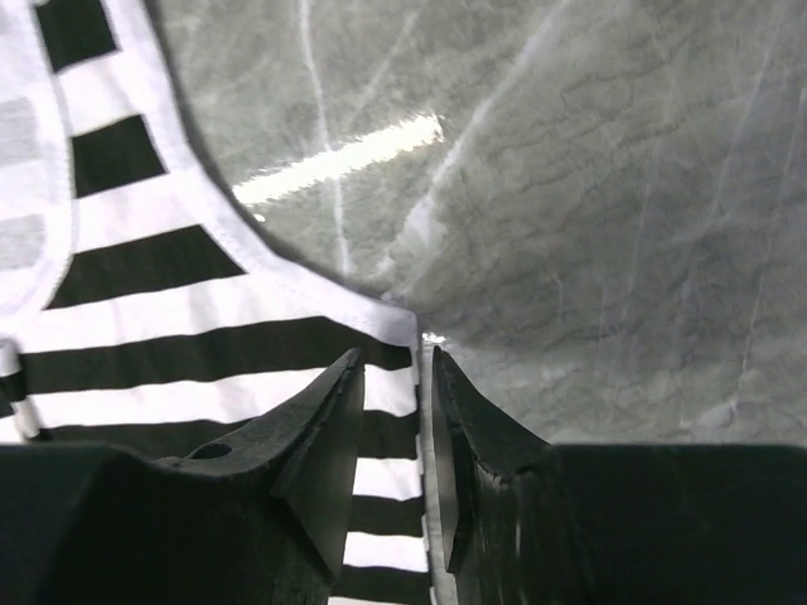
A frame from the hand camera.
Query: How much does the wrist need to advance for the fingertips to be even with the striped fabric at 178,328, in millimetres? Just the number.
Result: 31
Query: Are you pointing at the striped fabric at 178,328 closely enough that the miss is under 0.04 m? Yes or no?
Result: No.
